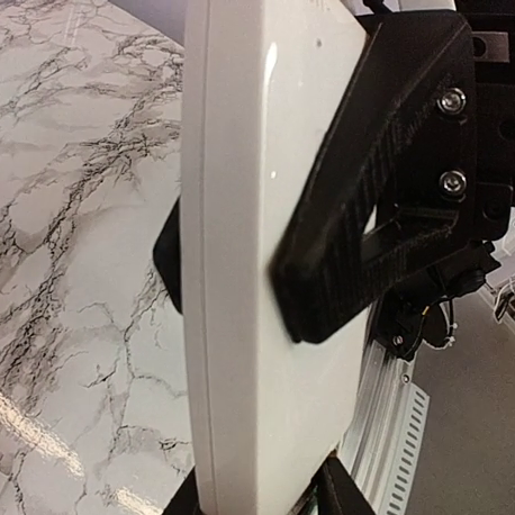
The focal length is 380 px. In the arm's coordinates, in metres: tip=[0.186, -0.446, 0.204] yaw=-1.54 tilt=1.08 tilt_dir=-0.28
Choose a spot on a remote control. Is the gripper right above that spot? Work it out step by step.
Remote control: pixel (234, 225)
Spot straight below the gripper: (134, 483)
Offset right in the image ≈ -0.038 m, ignoring height (the point only appears right of the landing spot because of the viewpoint)
Offset up in the image ≈ 0.025 m
Image right, in the arm's axes = (cos(yaw), sin(yaw)) = (cos(-1.54), sin(-1.54)) = (0.031, -1.000)
Image up, in the arm's axes = (-sin(yaw), cos(yaw)) = (1.000, 0.031)
Move = offset right × image right + offset up × image up = -0.038 × (0.031, -1.000) + 0.025 × (1.000, 0.031) = (0.024, 0.039) m
New position = tip + move = (0.186, -0.446) + (0.024, 0.039) = (0.210, -0.407) m
Distance to move = √(0.024² + 0.039²) = 0.046 m
Lined up (within 0.02 m)? 0.046 ≥ 0.02, so no
